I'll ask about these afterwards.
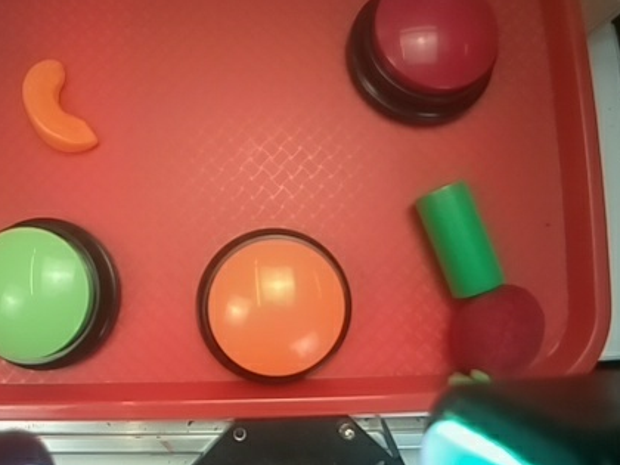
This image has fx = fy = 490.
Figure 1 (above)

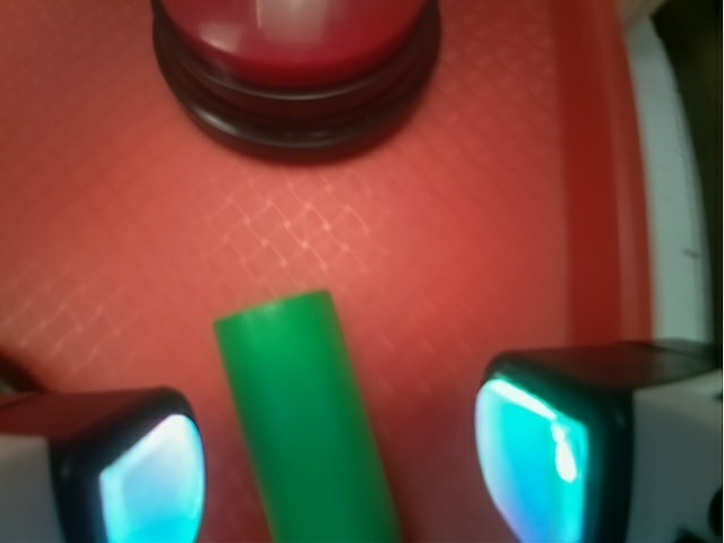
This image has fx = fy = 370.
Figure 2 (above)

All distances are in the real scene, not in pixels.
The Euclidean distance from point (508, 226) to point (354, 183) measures 56 millimetres.
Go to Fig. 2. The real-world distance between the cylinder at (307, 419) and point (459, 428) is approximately 57 millimetres.
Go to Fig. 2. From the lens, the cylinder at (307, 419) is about 89 millimetres away.
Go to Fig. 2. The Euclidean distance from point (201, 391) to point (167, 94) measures 105 millimetres.
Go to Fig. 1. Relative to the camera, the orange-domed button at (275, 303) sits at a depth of 263 millimetres.
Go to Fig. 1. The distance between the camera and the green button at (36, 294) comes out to 252 millimetres.
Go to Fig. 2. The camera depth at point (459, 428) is 119 millimetres.
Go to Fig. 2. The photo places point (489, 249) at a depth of 128 millimetres.
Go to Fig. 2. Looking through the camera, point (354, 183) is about 129 millimetres away.
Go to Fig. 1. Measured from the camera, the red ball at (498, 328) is 282 millimetres away.
